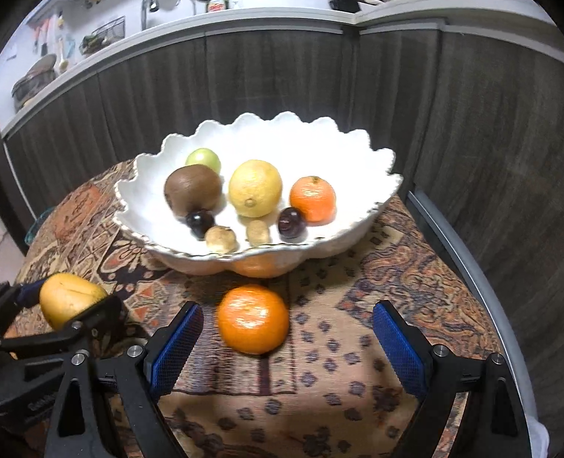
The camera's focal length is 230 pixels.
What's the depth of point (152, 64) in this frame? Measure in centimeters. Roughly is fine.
48
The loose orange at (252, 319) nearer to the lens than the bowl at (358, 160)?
Yes.
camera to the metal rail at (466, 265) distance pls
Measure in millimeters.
257
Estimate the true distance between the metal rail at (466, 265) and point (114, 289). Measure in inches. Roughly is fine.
17
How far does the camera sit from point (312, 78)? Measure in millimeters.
575
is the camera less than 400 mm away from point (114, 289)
Yes.
